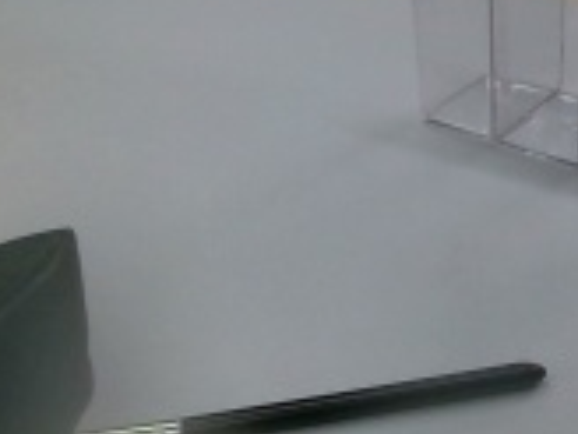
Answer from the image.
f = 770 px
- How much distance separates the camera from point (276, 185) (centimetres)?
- around 32.5 cm
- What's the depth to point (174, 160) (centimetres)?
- around 35.6 cm
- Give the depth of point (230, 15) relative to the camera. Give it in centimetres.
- around 50.7 cm
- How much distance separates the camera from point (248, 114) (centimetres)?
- around 38.3 cm
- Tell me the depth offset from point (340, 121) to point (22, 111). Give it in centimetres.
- around 6.6 cm
